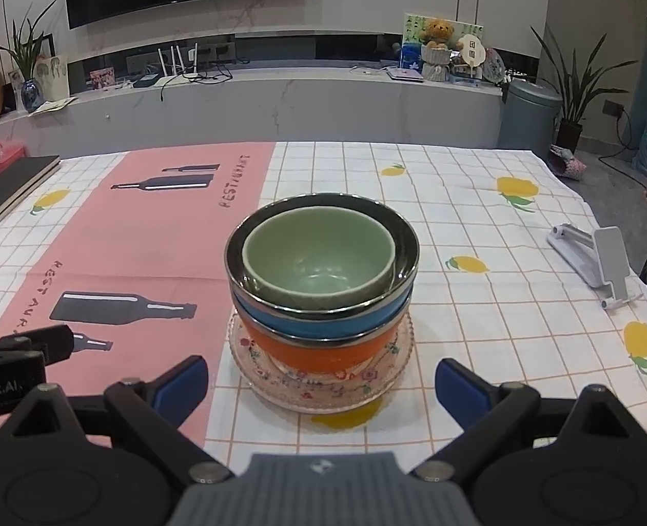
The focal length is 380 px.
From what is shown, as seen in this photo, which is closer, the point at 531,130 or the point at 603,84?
the point at 531,130

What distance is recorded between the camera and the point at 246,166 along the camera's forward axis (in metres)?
0.594

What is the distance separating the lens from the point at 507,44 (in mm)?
1546

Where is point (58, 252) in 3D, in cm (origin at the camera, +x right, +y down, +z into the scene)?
(-35.6, -1.6, 42.8)

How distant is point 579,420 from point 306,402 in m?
0.217

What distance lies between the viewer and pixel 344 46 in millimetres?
1663

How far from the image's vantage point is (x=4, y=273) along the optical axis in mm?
393

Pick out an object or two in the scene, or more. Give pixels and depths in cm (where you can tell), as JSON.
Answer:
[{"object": "floral glass plate", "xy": [318, 387]}, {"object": "white stand", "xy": [595, 258]}, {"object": "table", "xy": [483, 192], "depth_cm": 54.8}]

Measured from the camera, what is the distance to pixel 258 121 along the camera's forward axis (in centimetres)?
161.0

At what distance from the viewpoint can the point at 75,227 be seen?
47.3 centimetres

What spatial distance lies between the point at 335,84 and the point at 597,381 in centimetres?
151.1

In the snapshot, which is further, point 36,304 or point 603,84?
point 603,84

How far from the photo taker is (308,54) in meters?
1.685

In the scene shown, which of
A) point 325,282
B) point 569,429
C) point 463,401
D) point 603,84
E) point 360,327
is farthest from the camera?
point 603,84

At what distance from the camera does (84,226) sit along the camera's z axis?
0.473 meters

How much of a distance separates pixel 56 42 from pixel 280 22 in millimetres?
1273

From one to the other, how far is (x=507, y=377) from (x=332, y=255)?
18.9cm

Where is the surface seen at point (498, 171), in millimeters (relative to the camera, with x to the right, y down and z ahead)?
(308, -163, 614)
